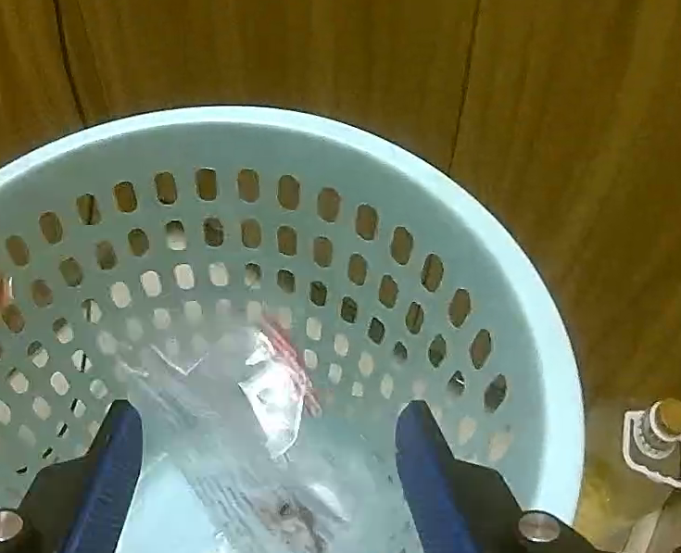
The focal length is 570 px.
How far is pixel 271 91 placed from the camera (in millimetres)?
670

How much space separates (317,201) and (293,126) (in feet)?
0.128

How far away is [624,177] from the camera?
1.562ft

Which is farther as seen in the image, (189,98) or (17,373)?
(189,98)

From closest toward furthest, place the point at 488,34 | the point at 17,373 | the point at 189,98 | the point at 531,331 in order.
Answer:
the point at 531,331 → the point at 17,373 → the point at 488,34 → the point at 189,98

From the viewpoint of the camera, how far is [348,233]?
0.900 ft

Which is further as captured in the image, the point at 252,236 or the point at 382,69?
the point at 382,69

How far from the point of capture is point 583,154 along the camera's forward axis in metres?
0.490

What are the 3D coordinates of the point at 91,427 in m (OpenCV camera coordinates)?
(-0.158, 0.097, 0.331)

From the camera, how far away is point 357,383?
0.326 meters

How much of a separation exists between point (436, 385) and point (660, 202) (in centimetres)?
34.8

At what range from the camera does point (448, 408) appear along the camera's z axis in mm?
250

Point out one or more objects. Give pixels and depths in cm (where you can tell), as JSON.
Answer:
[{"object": "light blue perforated basket", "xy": [544, 325], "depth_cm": 18.9}, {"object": "clear plastic bag", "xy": [266, 400]}, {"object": "oil bottle", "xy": [656, 446], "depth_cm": 52.6}]

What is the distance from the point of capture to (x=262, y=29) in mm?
604

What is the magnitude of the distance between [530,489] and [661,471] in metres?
0.501

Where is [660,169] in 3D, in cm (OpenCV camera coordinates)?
(28.8, -9.5, 44.8)

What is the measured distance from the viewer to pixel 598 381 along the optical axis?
0.666 metres

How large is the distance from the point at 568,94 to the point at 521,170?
0.339ft
